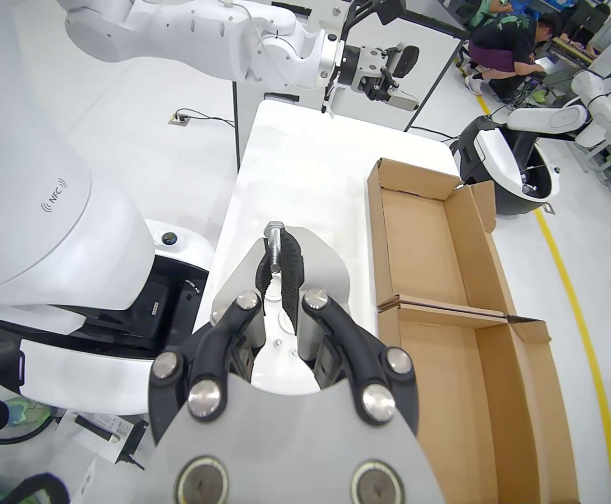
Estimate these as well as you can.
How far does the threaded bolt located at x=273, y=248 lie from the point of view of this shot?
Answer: Somewhere near 12.4 centimetres.
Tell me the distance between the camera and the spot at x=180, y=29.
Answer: The depth is 33.0 centimetres.
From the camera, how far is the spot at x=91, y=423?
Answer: Estimated at 64.0 centimetres.
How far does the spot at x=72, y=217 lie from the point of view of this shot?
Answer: Depth: 24.6 centimetres.
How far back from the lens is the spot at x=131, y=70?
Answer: 163.7 centimetres.
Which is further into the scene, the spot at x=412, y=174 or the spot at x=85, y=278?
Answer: The spot at x=412, y=174 sits farther back.
